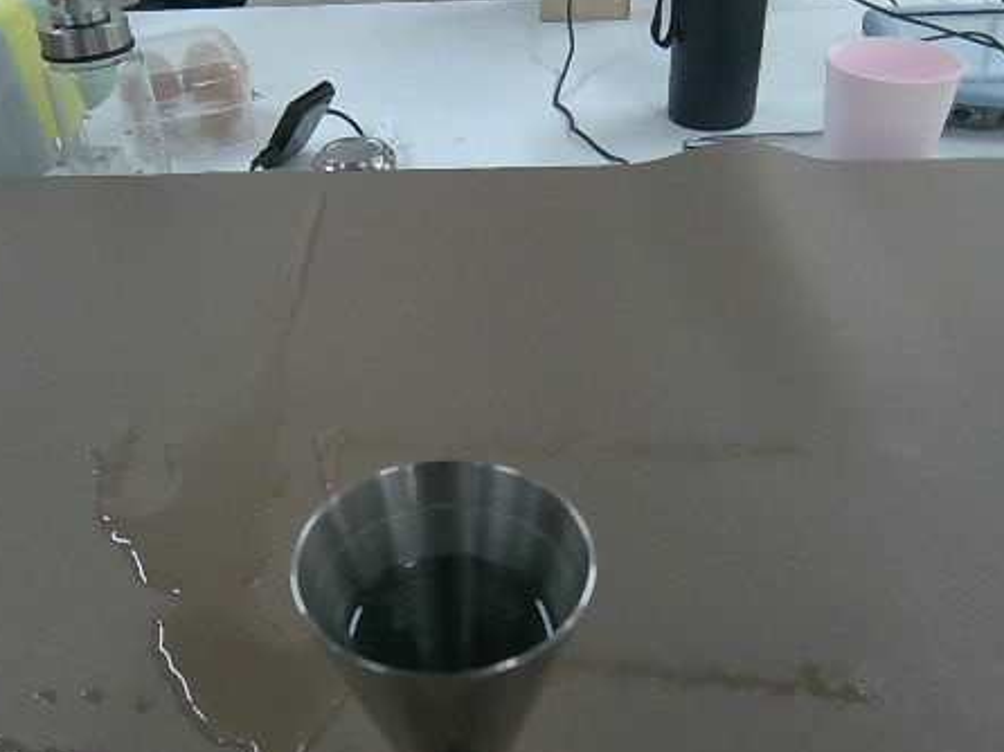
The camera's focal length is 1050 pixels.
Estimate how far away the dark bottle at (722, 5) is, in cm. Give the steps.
True span ≈ 6.9 cm
Edges: (672, 1), (764, 9)
Span in the image = √((764 - 672)² + (9 - 1)²) = 92 px
Distance from the camera = focal length × true span / span in the image = 1050 × 6.9 / 92 = 78.8 cm
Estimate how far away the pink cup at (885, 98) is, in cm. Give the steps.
True span ≈ 6.7 cm
Edges: (827, 96), (951, 102)
Span in the image = √((951 - 827)² + (102 - 96)²) = 124 px
Distance from the camera = focal length × true span / span in the image = 1050 × 6.7 / 124 = 56.7 cm
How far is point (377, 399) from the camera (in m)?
0.398
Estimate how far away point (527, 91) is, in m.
0.934
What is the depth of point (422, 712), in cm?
15.5
